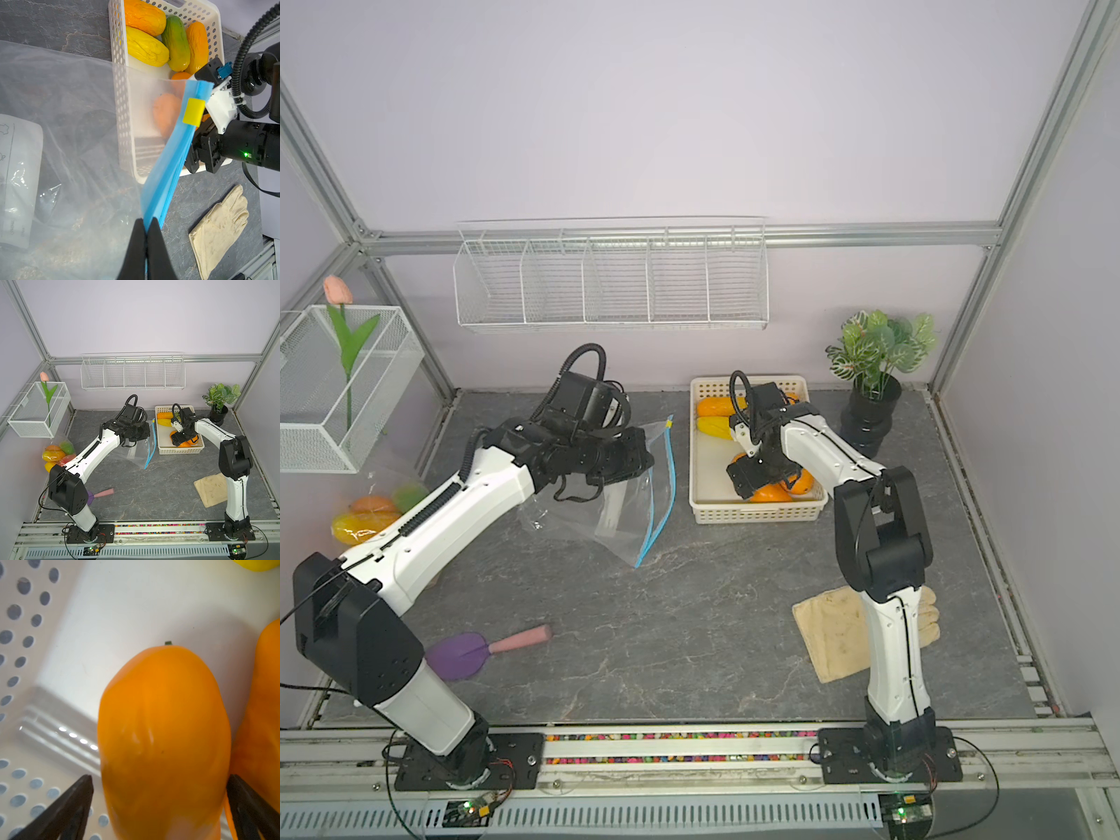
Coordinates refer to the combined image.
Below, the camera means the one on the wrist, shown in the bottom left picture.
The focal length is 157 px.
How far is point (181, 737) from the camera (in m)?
0.07
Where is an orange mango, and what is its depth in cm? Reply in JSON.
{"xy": [163, 717], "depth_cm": 7.1}
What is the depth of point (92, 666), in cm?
12.7
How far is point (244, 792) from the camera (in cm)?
7.6
